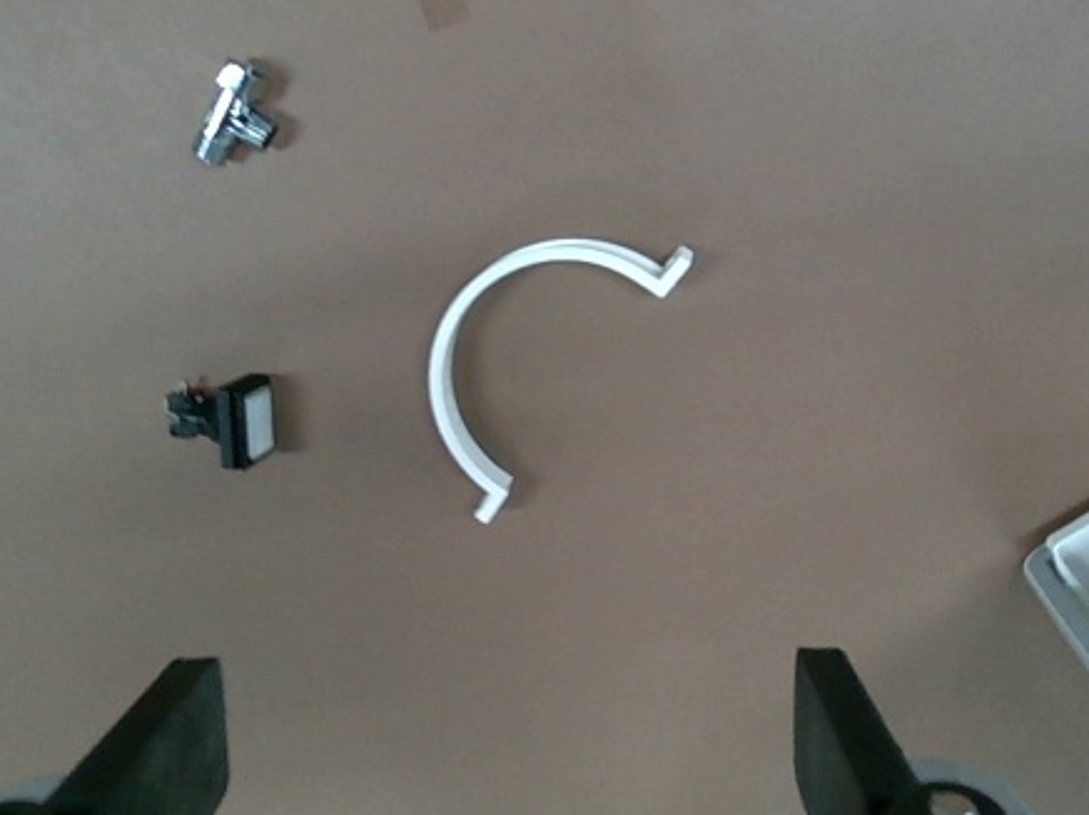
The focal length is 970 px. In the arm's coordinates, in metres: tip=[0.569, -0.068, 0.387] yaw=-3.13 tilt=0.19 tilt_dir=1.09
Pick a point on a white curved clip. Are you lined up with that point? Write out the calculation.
White curved clip: at (631, 265)
Going straight down, the gripper lands at: (617, 246)
Gap right in the picture ~ 0.008 m
Gap up in the picture ~ -0.008 m
Picture right, in the arm's axes = (cos(yaw), sin(yaw)) = (cos(-3.13), sin(-3.13)) = (-1.000, -0.012)
Picture up, in the arm's axes = (-sin(yaw), cos(yaw)) = (0.012, -1.000)
Move = gap right * picture right + gap up * picture up = 0.008 * (-1.000, -0.012) + (-0.008) * (0.012, -1.000) = (-0.008, 0.008) m
New position = tip + move = (0.569, -0.068) + (-0.008, 0.008) = (0.561, -0.060) m
Distance to move = sqrt((-0.008)**2 + 0.008**2) = 0.011 m
Lined up (within 0.02 m)? 0.011 < 0.02, so yes
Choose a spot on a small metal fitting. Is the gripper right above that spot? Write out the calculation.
Small metal fitting: at (233, 120)
Going straight down, the gripper lands at: (617, 246)
Gap right in the picture ~ -0.211 m
Gap up in the picture ~ 0.072 m
Picture right, in the arm's axes = (cos(yaw), sin(yaw)) = (cos(-3.13), sin(-3.13)) = (-1.000, -0.012)
Picture up, in the arm's axes = (-sin(yaw), cos(yaw)) = (0.012, -1.000)
Move = gap right * picture right + gap up * picture up = -0.211 * (-1.000, -0.012) + 0.072 * (0.012, -1.000) = (0.212, -0.069) m
New position = tip + move = (0.569, -0.068) + (0.212, -0.069) = (0.781, -0.137) m
Distance to move = sqrt(0.212**2 + (-0.069)**2) = 0.223 m
Lined up (within 0.02 m)? 0.223 >= 0.02, so no
